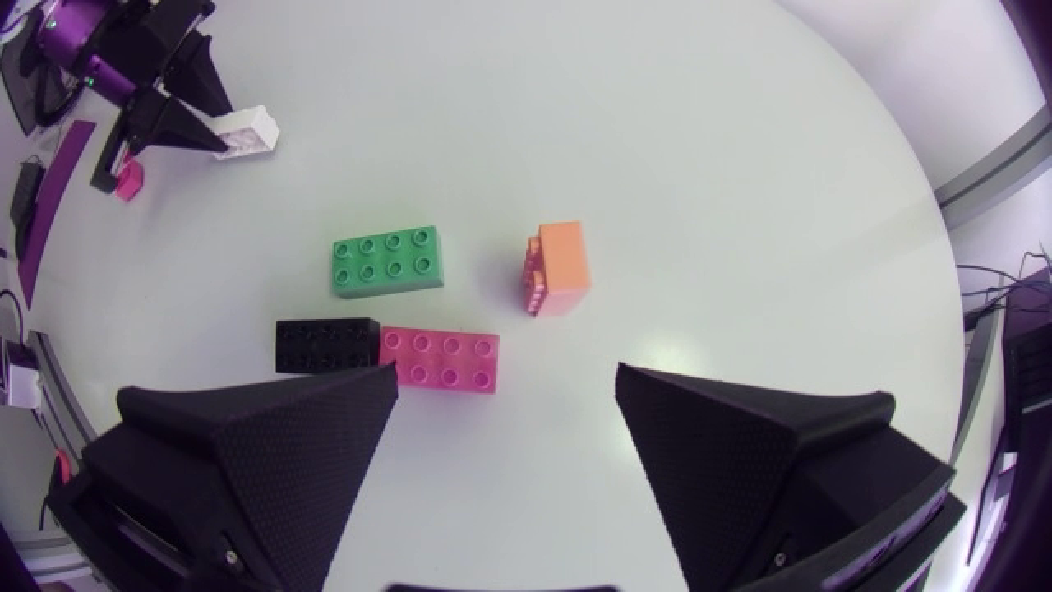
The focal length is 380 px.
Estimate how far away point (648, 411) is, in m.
0.093
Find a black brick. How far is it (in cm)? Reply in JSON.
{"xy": [326, 344], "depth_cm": 18.7}
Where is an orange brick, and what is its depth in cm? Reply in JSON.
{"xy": [561, 268], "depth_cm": 15.6}
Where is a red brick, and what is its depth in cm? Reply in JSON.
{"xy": [439, 357], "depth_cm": 18.7}
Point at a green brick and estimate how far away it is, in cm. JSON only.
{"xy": [390, 262], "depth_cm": 20.0}
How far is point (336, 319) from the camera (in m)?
0.191
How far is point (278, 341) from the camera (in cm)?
18.6
